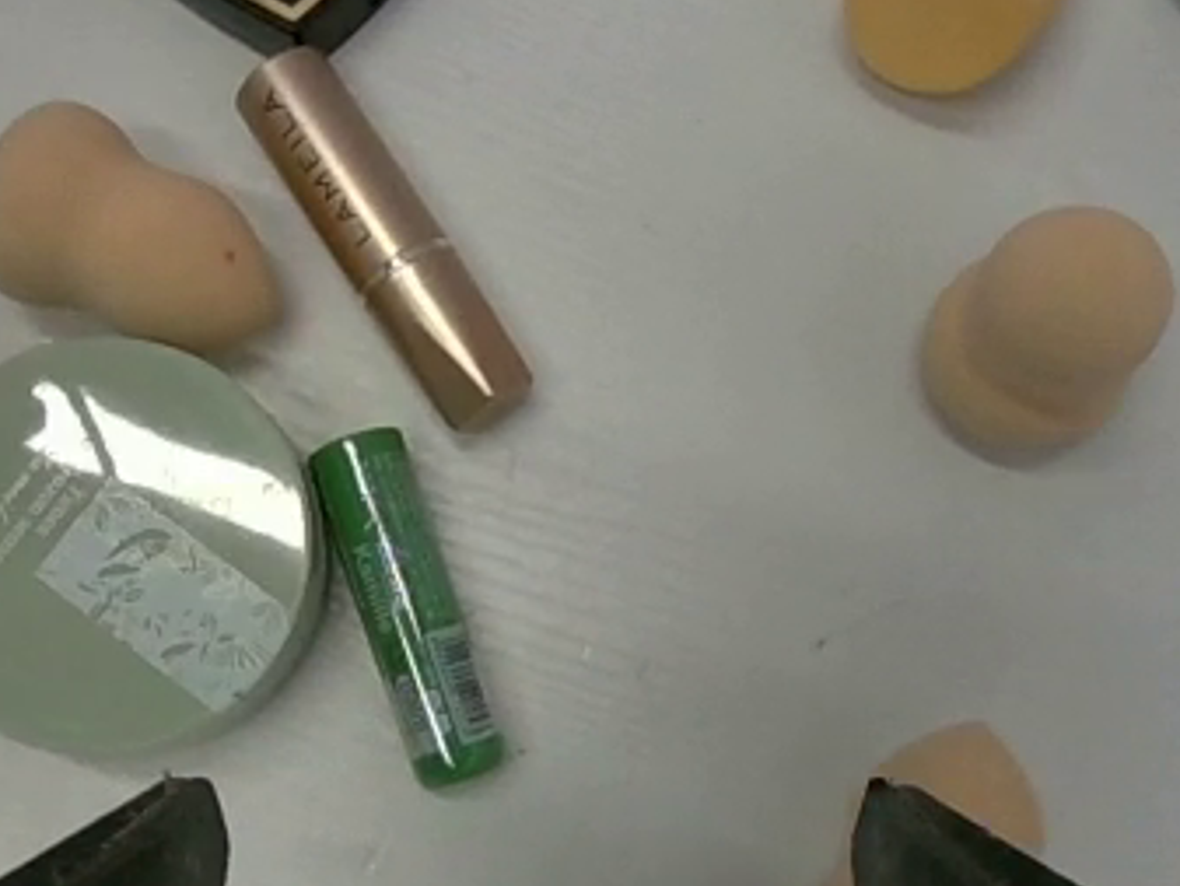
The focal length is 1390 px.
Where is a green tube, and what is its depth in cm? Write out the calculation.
Position in the image: (369, 485)
Edges: (350, 440), (464, 782)
Apparent size = √((464 - 350)² + (782 - 440)²) = 360 px
Actual size ≈ 6.7 cm
Depth = focal length · actual size / apparent size = 1390 · 6.7 / 360 = 25.9 cm
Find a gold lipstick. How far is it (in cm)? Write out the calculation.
Position in the image: (313, 131)
Edges: (266, 62), (501, 414)
Apparent size = √((501 - 266)² + (414 - 62)²) = 423 px
Actual size ≈ 8.2 cm
Depth = focal length · actual size / apparent size = 1390 · 8.2 / 423 = 26.9 cm
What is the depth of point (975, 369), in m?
0.256
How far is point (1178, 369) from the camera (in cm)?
27.9
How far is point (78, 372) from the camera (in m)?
0.247
